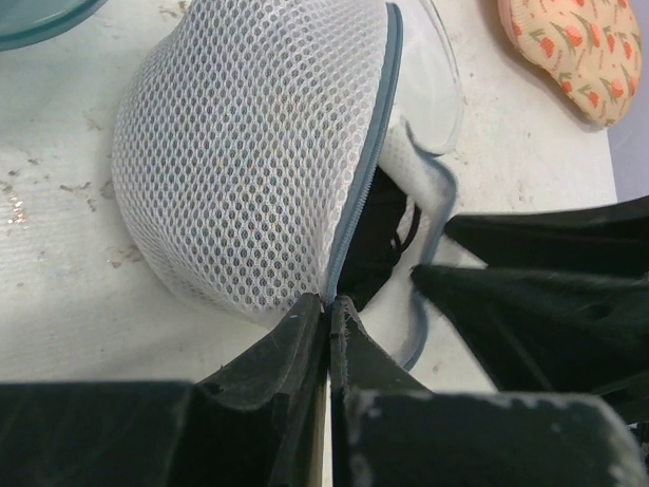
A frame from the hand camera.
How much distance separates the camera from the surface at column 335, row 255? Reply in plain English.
From where the picture was taken, the surface at column 335, row 255 is about 5.6 inches away.
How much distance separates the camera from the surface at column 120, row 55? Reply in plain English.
From where the picture was taken, the surface at column 120, row 55 is about 9.1 inches away.
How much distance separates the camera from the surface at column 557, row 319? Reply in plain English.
From where the picture was taken, the surface at column 557, row 319 is about 6.5 inches away.
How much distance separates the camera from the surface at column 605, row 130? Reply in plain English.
From where the picture was taken, the surface at column 605, row 130 is about 23.8 inches away.
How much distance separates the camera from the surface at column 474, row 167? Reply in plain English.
From where the picture was taken, the surface at column 474, row 167 is about 16.0 inches away.
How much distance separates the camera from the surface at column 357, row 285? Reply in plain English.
From where the picture was taken, the surface at column 357, row 285 is about 10.6 inches away.
